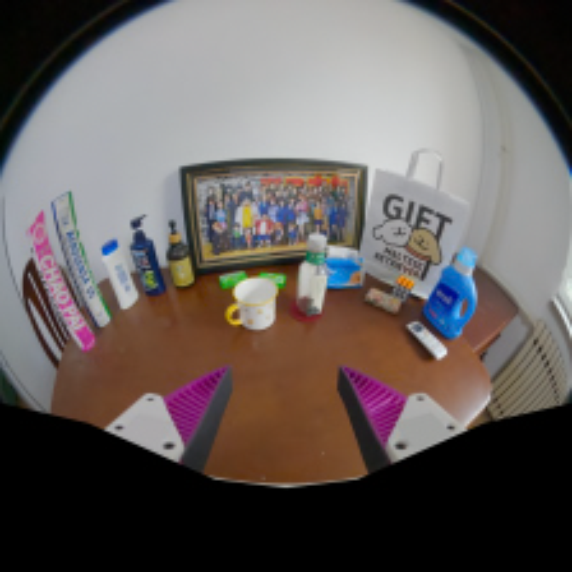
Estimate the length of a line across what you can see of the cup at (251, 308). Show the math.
True size ≈ 11.4 cm
Edge pixels: (251, 279), (251, 328)
Apparent size = 328 − 279 = 49 px
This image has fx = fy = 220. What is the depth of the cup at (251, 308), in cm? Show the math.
Distance from the camera = focal length × true size / apparent size = 220 × 11.4 / 49 = 51.2 cm
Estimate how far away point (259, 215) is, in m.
0.655
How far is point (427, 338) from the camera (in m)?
0.468
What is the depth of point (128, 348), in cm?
42.1
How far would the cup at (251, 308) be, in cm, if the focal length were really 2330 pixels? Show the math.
Distance from the camera = focal length × true size / apparent size = 2330 × 11.4 / 49 = 542.1 cm
